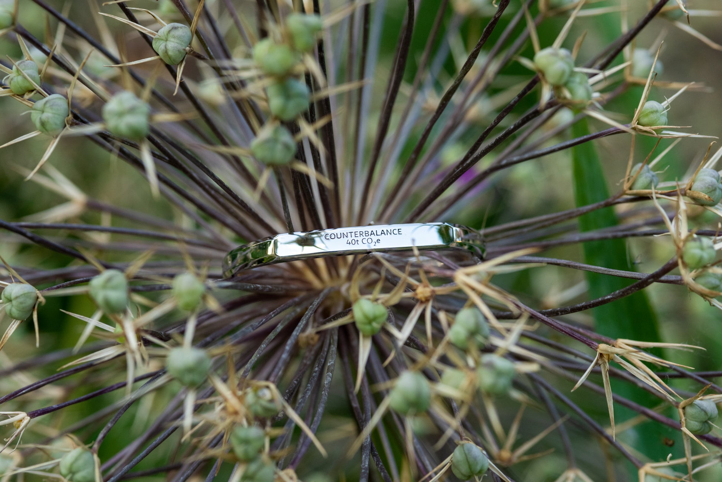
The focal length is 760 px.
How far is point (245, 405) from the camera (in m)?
0.161
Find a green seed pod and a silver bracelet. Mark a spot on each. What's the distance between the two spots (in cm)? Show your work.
Green seed pod: pixel (127, 115), depth ≈ 15.7 cm
Silver bracelet: pixel (351, 244), depth ≈ 18.8 cm
Difference in the image plane ≈ 5.3 cm
Depth difference = 18.8 - 15.7 = 3.1 cm
Straight-line distance = √(difference in the image plane² + depth difference²) = √(5.3² + 3.1²) = 6.1 cm
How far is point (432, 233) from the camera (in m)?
0.192
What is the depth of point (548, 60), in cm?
17.7
